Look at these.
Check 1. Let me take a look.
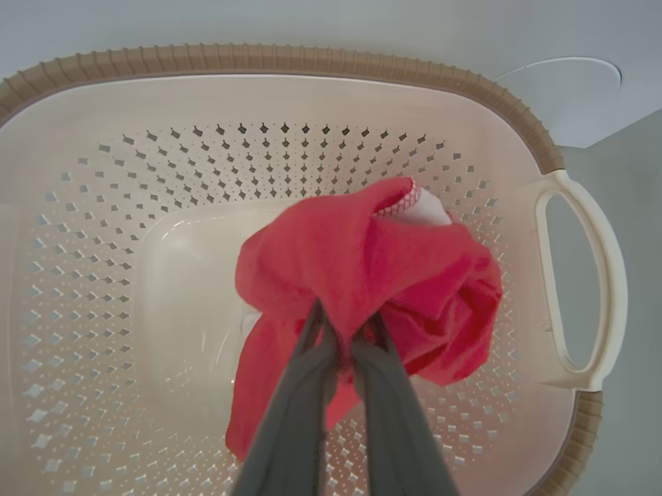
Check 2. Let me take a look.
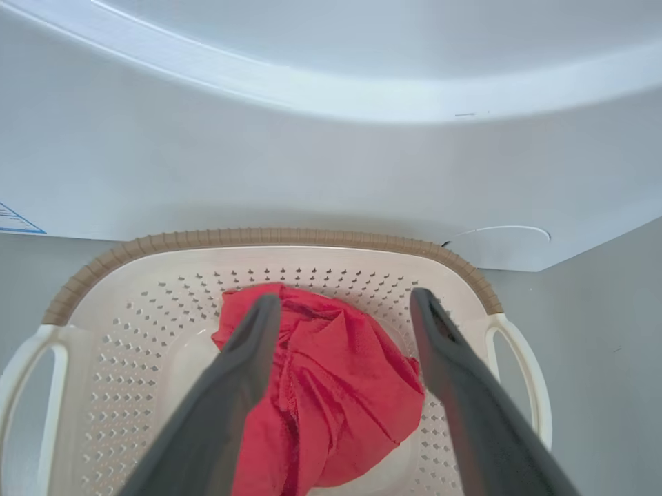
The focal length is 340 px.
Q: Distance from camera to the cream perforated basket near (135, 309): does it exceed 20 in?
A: no
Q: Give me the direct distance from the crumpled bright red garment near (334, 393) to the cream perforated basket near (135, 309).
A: 6.2 in
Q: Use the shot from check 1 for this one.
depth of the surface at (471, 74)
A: 6.7 in
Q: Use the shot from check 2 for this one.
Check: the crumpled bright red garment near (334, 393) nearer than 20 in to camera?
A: yes
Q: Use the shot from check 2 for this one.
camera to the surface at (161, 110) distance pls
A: 6.5 in
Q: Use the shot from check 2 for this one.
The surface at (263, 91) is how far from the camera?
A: 6.2 in
